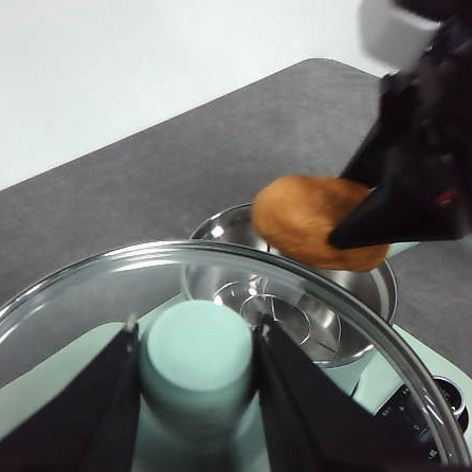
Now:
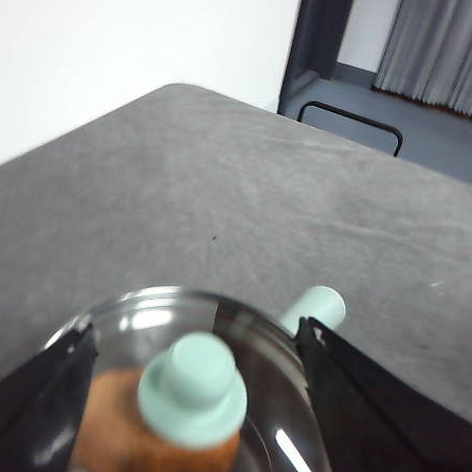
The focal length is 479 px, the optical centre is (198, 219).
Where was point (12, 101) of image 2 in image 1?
[179, 70]
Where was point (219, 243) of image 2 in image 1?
hidden
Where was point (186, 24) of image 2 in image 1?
[330, 4]
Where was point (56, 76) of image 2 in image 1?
[213, 51]
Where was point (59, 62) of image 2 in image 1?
[217, 39]
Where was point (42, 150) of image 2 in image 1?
[197, 111]
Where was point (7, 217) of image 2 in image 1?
[170, 159]
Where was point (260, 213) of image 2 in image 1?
hidden
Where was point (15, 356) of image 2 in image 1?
hidden
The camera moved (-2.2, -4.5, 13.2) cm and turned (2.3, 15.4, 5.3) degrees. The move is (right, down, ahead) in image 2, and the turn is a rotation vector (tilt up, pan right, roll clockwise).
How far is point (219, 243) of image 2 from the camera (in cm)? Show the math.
Match in image 1: hidden, so can't triangulate
Estimated depth ~ 55.3 cm
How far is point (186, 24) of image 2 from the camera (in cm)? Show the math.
Match in image 1: (330, 4)
Lens distortion: small
With the camera's turn undone = (330, 4) rotated by (-2.3, -15.4, -5.3) degrees = (179, 28)
Parallax in x = 179 - 186 = -7 px, too small to triangulate
Estimated depth ~ 86.8 cm
